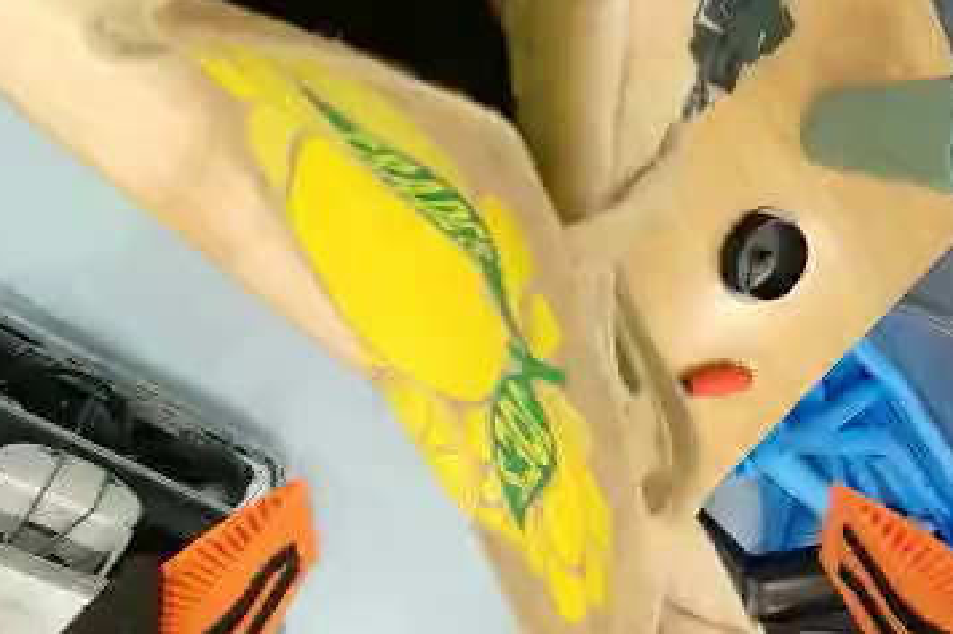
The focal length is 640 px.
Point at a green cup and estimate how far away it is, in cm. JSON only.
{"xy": [919, 132], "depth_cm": 44.4}
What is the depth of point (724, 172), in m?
0.563
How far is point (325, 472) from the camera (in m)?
1.247
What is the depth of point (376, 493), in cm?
130.8
